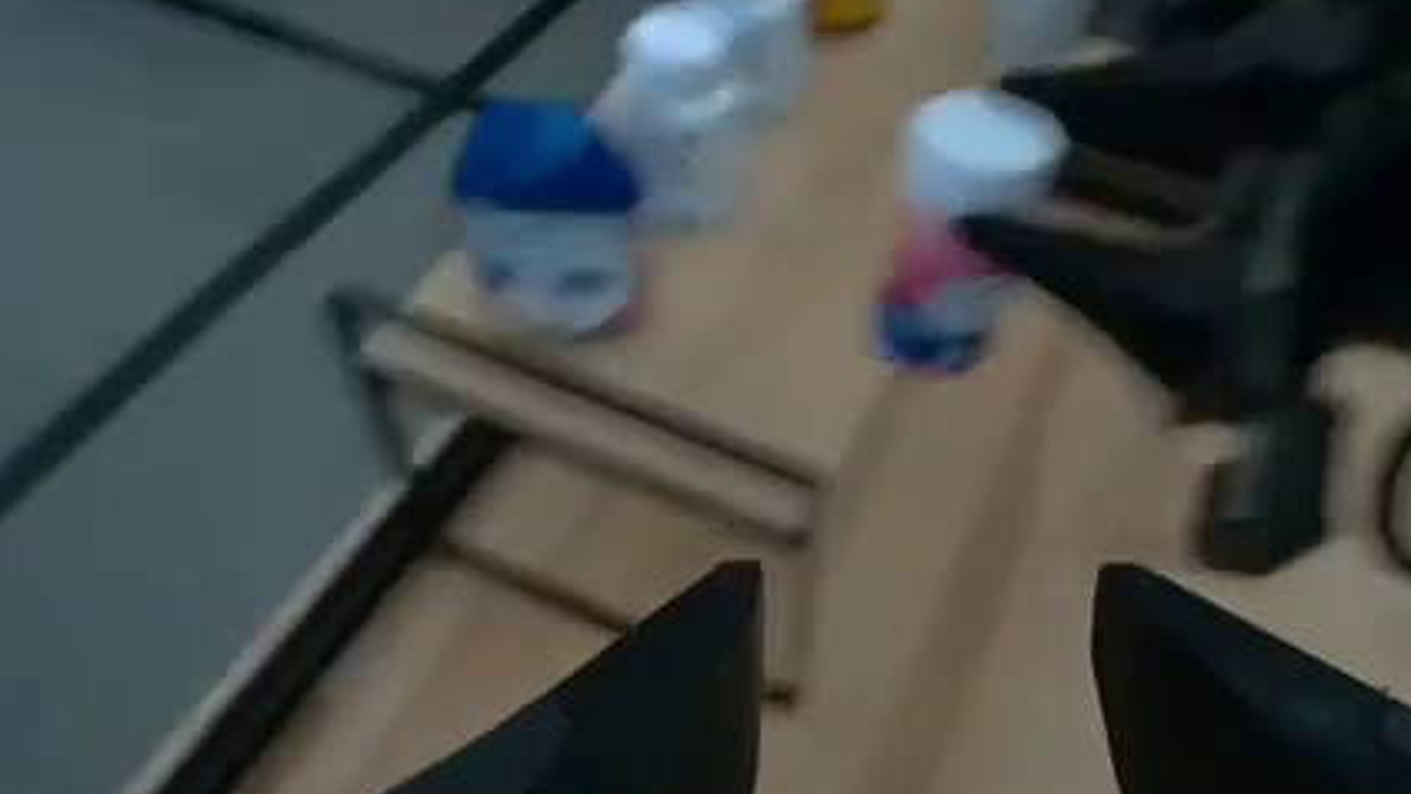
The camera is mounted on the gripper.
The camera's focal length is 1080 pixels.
<question>Sweeping your eyes left to right across the picture, which one do you see second, the round cap @ (985, 138) or the white-capped bottle @ (665, 111)?</question>
<answer>The round cap</answer>
<question>If you listed the objects in the order a Hebrew reader scans a line, which comes first, the round cap @ (985, 138) or the white-capped bottle @ (665, 111)?</question>
<answer>The round cap</answer>
<question>A robot reported the round cap @ (985, 138) as the more distant object compared with the white-capped bottle @ (665, 111). Was that report accurate?</question>
<answer>No</answer>
